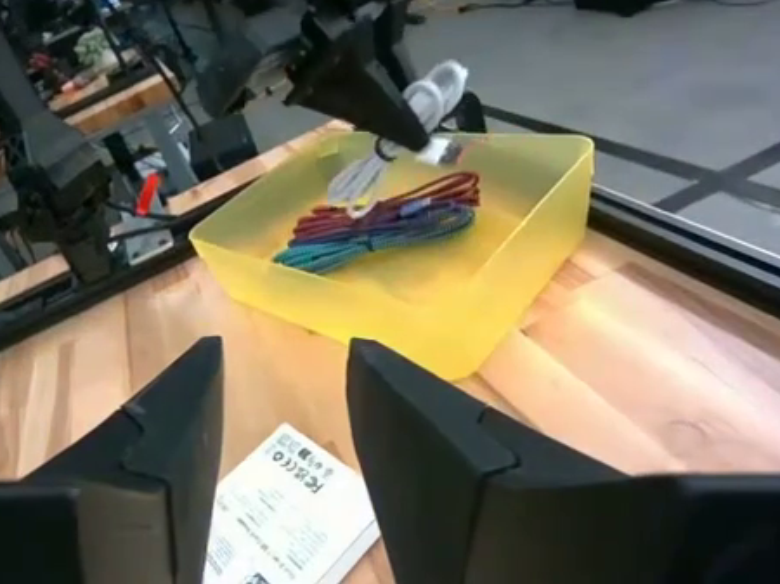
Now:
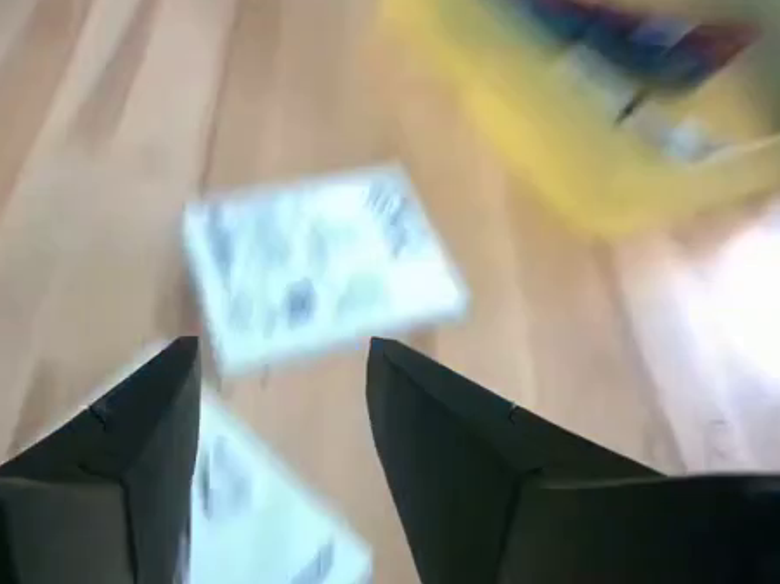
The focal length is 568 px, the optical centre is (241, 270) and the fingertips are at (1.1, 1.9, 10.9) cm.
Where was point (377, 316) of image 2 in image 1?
[321, 562]
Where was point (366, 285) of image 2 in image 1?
[303, 538]
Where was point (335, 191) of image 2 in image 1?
[249, 469]
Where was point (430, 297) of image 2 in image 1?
[358, 512]
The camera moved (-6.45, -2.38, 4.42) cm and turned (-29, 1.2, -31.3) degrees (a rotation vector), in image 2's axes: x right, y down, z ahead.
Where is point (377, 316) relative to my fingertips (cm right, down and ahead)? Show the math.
Same point in image 1: (321, 562)
Lens distortion: small
With the camera's turn undone = (321, 562) rotated by (29, -1.2, 31.3) degrees = (229, 261)
Parallax in x = 229 - 377 = -148 px
Pixels from centre = 229 - 241 = -12 px
Depth = (focal length × move right - pixels from centre × move ahead) / parallax = (568 × (-6.45) - (-12) × 4.42) / (-148) = (-3663.6 - (-53.04)) / (-148) = -3610.56 / (-148) = 24.4 cm
Right of the camera = (x - centre x) × depth / focal length = (377 - 241) × 24.4 / 568 = 5.8 cm
Down from the camera = (y - centre y) × depth / focal length = (316 - 270) × 24.4 / 568 = 2.0 cm
Offset = (right, down, depth) - fingertips = (5.8, 2.0, 24.4) - (1.1, 1.9, 10.9) = (4.7, 0.1, 13.5) cm
Between the fingers? no
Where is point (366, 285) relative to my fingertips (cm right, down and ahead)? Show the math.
Same point in image 1: (303, 538)
Lens distortion: small
With the camera's turn undone = (303, 538) rotated by (29, -1.2, 31.3) degrees = (225, 236)
Parallax in x = 225 - 366 = -141 px
Pixels from centre = 225 - 241 = -16 px
Depth = (focal length × move right - pixels from centre × move ahead) / parallax = (568 × (-6.45) - (-16) × 4.42) / (-141) = (-3663.6 - (-70.72)) / (-141) = -3592.88 / (-141) = 25.5 cm
Right of the camera = (x - centre x) × depth / focal length = (366 - 241) × 25.5 / 568 = 5.6 cm
Down from the camera = (y - centre y) × depth / focal length = (285 - 270) × 25.5 / 568 = 0.7 cm
Offset = (right, down, depth) - fingertips = (5.6, 0.7, 25.5) - (1.1, 1.9, 10.9) = (4.5, -1.2, 14.6) cm
Between the fingers? no
